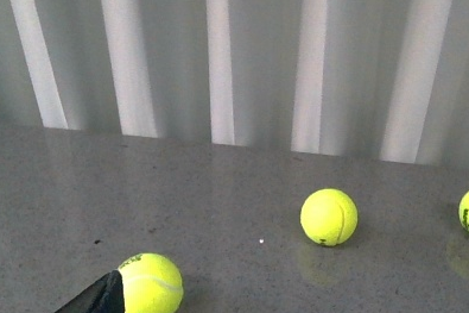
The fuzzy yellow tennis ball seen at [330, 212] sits 438 mm from the gripper's fingertips.
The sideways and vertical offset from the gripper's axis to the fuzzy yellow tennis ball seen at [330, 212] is 60 mm to the right and 218 mm down.
